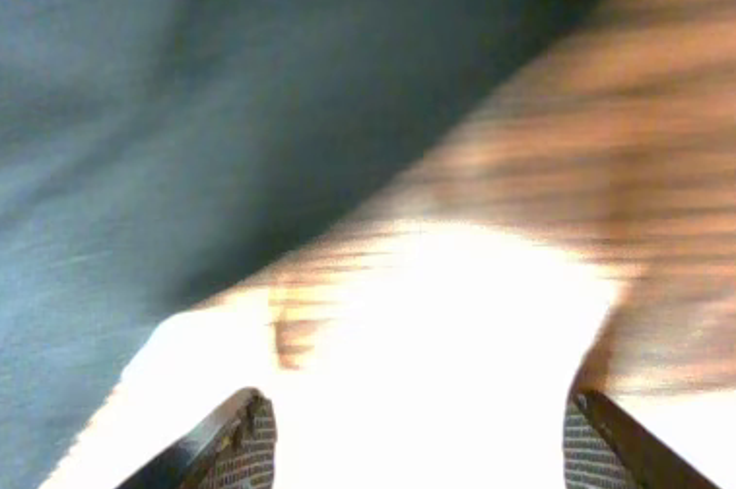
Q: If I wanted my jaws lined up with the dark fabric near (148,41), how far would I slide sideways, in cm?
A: Approximately 3 cm to the left.
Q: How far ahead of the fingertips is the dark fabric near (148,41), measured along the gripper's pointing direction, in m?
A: It's 0.01 m.
